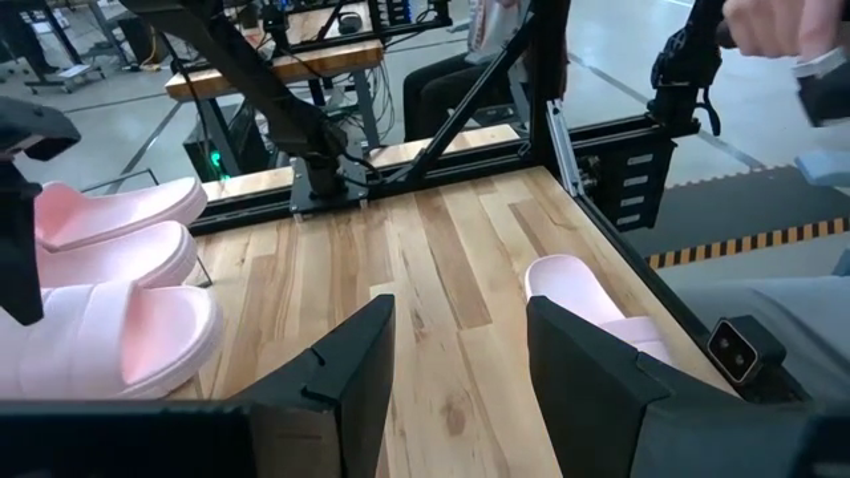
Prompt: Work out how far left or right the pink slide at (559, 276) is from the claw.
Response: 138 millimetres to the right, roughly.

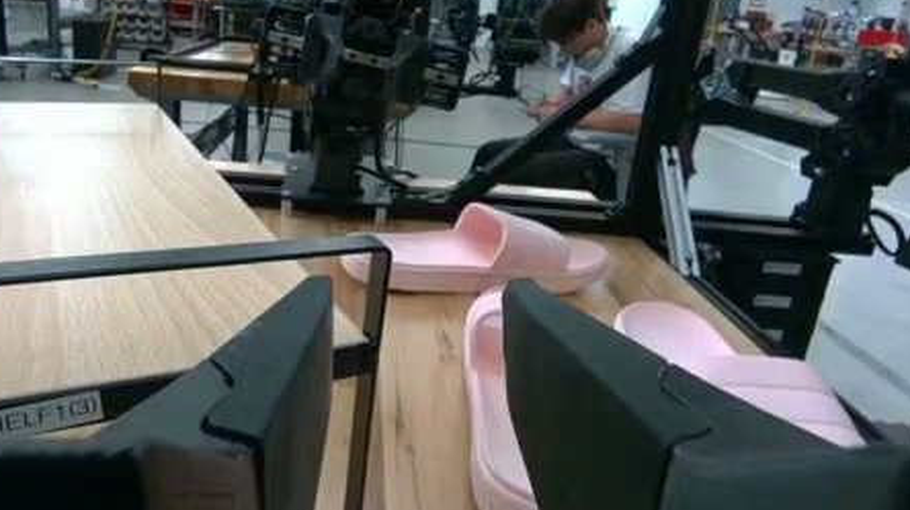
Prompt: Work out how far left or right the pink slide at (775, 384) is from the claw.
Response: 223 millimetres to the right, roughly.

